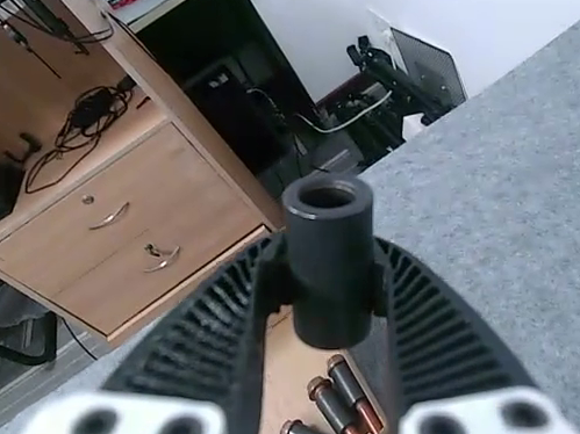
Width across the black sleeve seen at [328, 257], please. Somewhere near 0.02 m.
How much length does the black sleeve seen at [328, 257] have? close to 0.04 m
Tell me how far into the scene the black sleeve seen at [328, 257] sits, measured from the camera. 0.11 m from the camera.
